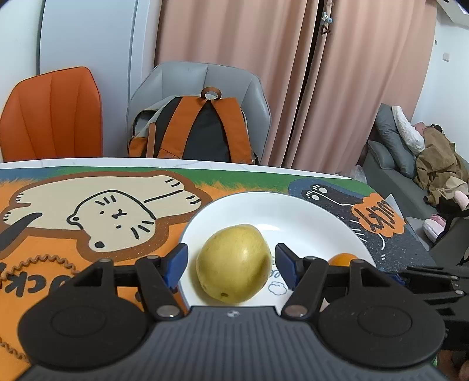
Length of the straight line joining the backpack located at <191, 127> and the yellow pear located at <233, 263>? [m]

It's about 0.508 m.

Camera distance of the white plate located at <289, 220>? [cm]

Close to 26.2 cm.

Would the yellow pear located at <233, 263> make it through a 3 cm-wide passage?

nope

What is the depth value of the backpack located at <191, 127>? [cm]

It's 58.3 cm away.

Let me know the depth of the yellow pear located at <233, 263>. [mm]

Roughly 150 mm from the viewpoint.

